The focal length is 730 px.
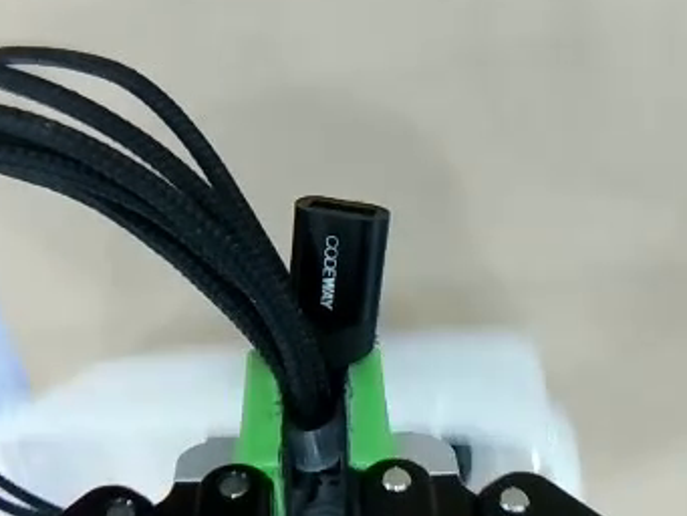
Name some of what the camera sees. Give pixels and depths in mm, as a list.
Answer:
- black plug (341, 259): 134 mm

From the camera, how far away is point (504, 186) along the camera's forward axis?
356 mm

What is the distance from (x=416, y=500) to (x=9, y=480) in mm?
359

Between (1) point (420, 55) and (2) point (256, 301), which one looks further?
(1) point (420, 55)

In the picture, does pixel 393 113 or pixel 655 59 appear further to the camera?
pixel 393 113

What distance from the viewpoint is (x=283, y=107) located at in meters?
0.369

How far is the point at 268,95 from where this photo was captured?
0.368 meters

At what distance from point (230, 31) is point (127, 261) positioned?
0.158 metres

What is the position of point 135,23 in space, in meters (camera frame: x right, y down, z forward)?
(-0.112, -0.126, 0.371)

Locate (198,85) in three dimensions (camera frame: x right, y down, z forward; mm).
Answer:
(-77, -91, 376)

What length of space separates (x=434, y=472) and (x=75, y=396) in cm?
31.9

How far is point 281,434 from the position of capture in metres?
0.123

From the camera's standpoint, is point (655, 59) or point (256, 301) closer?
point (256, 301)

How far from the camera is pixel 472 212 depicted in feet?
1.199

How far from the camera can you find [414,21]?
1.100 ft

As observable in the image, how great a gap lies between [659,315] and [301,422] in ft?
0.929

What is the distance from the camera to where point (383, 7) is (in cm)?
33.6

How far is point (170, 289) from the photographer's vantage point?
0.433 metres
